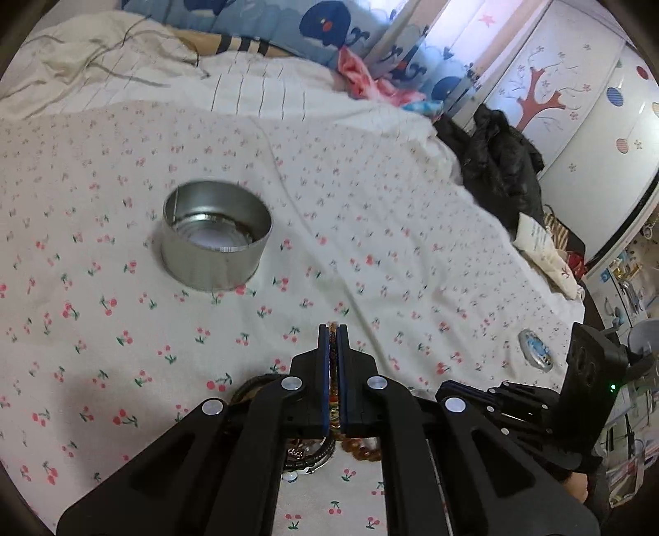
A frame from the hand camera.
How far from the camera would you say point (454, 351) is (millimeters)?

Approximately 258 millimetres

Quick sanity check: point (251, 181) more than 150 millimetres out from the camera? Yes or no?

Yes

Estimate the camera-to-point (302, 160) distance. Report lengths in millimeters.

Approximately 384 millimetres

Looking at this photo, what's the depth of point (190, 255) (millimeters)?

Approximately 166 millimetres

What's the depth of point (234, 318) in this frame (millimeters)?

Approximately 190 millimetres

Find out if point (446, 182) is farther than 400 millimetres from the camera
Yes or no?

Yes

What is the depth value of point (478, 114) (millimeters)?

Approximately 774 millimetres

